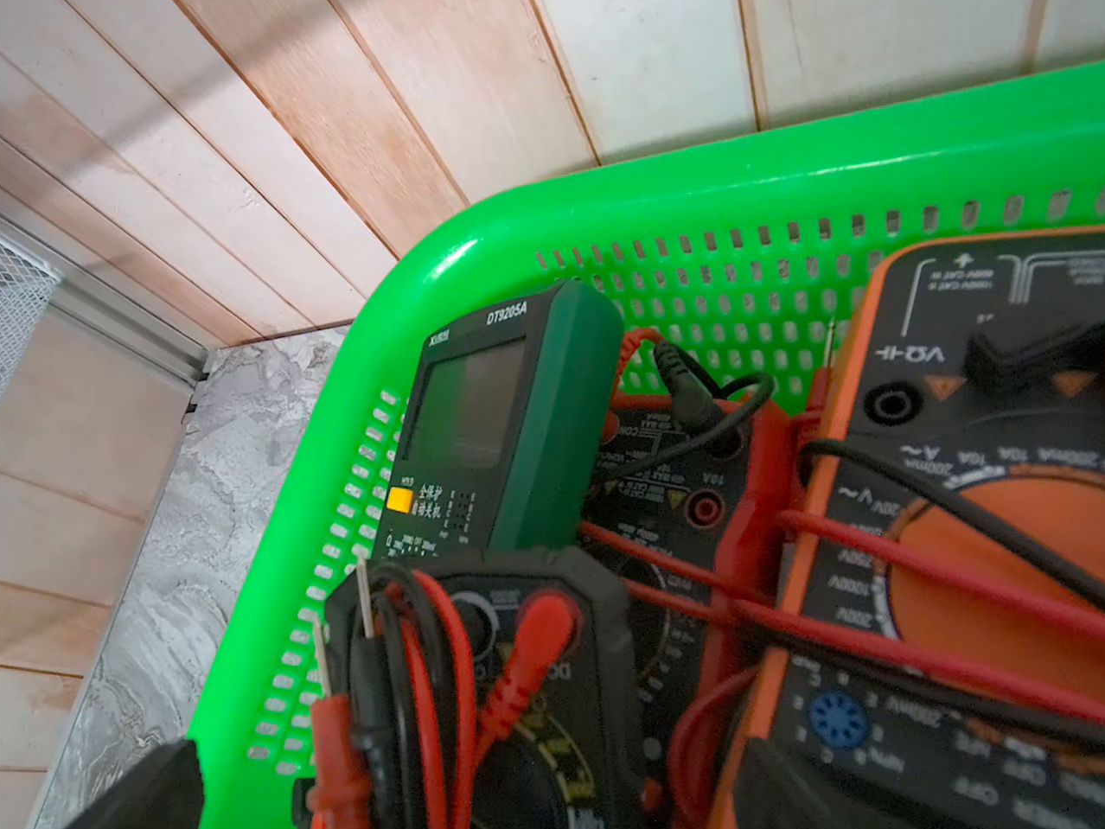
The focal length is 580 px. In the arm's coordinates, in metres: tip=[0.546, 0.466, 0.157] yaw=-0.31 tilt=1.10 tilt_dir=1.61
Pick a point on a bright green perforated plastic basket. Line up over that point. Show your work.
Bright green perforated plastic basket: at (733, 240)
Where the gripper would land: (476, 778)
Offset right in the image ≈ 0.056 m
Offset up in the image ≈ 0.125 m
Image right, in the arm's axes = (cos(yaw), sin(yaw)) = (cos(-0.31), sin(-0.31)) = (0.952, -0.305)
Image up, in the arm's axes = (-sin(yaw), cos(yaw)) = (0.305, 0.952)
Move = offset right · image right + offset up · image up = 0.056 · (0.952, -0.305) + 0.125 · (0.305, 0.952) = (0.091, 0.102) m
Goal = tip + move = (0.546, 0.466) + (0.091, 0.102) = (0.637, 0.568) m
Length of the move = √(0.091² + 0.102²) = 0.137 m
Lined up before the move (within 0.02 m)? 0.137 ≥ 0.02, so no
